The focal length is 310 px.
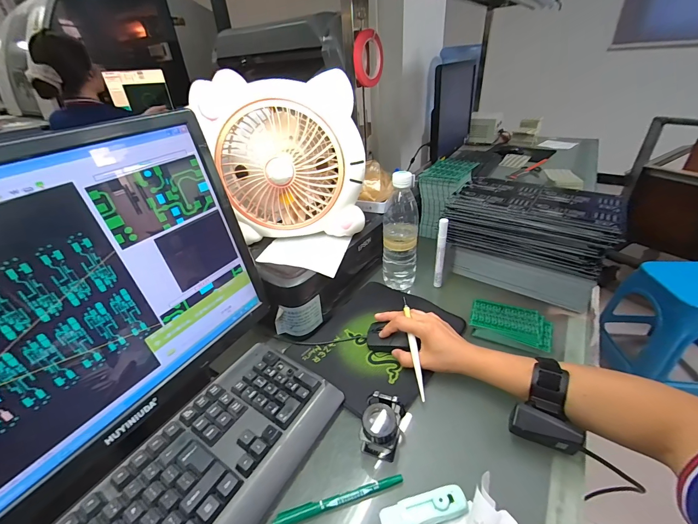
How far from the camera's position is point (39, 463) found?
11.53 inches

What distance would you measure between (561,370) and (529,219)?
0.790 feet

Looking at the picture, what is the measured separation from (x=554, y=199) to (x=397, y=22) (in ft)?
4.652

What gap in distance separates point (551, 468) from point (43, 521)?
21.14 inches

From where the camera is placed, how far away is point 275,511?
13.03 inches

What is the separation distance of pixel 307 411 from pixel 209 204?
0.954 feet

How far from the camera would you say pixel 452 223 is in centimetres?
59.4

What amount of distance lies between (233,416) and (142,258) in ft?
0.701

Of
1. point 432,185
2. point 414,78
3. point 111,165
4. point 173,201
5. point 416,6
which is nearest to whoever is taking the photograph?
point 111,165

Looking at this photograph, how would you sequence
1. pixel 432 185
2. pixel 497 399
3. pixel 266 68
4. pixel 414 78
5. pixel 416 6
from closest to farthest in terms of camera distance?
pixel 497 399, pixel 432 185, pixel 416 6, pixel 414 78, pixel 266 68

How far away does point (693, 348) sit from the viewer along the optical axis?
109.9 cm

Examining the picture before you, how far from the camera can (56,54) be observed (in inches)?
47.54

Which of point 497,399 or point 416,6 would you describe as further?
point 416,6

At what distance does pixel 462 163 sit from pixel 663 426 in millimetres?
618

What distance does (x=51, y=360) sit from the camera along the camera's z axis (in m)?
0.289

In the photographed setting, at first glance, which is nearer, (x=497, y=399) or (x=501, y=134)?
(x=497, y=399)

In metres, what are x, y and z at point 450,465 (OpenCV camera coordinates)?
(0.118, 0.236, 0.366)

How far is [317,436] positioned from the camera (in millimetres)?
388

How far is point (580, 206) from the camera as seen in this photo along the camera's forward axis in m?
0.513

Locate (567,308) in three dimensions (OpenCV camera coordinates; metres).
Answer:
(0.380, 0.080, 0.546)

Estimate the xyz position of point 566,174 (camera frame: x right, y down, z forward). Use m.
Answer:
(0.676, -0.271, 0.976)

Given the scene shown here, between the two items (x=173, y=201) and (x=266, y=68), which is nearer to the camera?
(x=173, y=201)

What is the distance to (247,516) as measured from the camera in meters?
0.321
